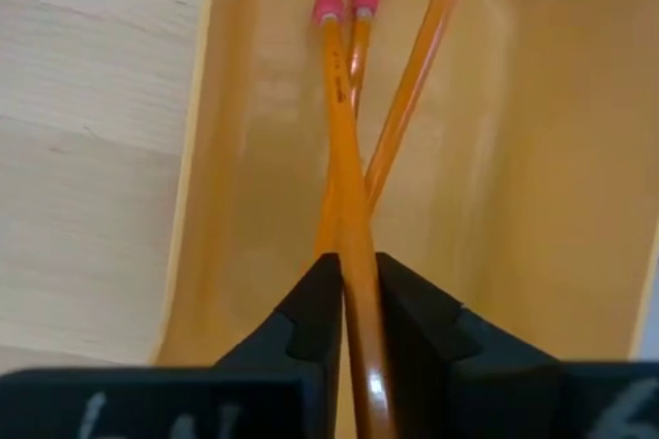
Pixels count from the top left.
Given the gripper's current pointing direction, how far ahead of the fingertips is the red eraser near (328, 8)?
0.084 meters

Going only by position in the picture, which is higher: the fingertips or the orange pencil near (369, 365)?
the fingertips

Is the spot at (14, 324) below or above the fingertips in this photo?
below

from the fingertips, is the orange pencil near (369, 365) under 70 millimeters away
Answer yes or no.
yes

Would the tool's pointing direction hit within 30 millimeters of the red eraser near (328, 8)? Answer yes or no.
no

